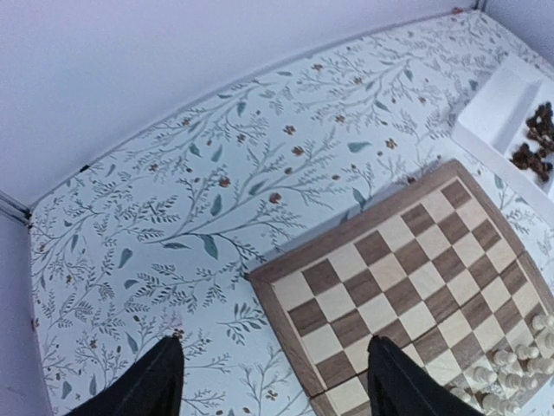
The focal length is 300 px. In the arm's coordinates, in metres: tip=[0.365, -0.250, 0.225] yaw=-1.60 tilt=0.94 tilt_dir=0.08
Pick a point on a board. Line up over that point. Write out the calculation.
Board: pixel (415, 277)
Going straight down, the gripper lands at: (306, 349)
Gap right in the picture ≈ 0.113 m
Gap up in the picture ≈ 0.060 m
Picture right, in the arm's axes = (cos(yaw), sin(yaw)) = (cos(-1.60), sin(-1.60)) = (-0.029, -1.000)
Picture up, in the arm's axes = (-sin(yaw), cos(yaw)) = (1.000, -0.029)
Move = gap right × picture right + gap up × picture up = 0.113 × (-0.029, -1.000) + 0.060 × (1.000, -0.029) = (0.057, -0.115) m
Target = tip + move = (0.365, -0.250) + (0.057, -0.115) = (0.422, -0.365) m
Distance to move = √(0.057² + (-0.115)²) = 0.128 m
Lined up before the move (within 0.02 m)? 0.128 ≥ 0.02, so no
